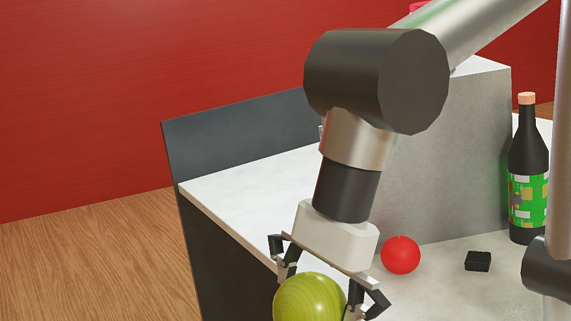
The z-distance from the camera to the bottle seen at <527, 176> is 1.19 meters.
The plug seen at <478, 261> lies at roughly 1.17 meters from the camera.
As for point <441, 76> and point <540, 225>, the farther away is point <540, 225>.
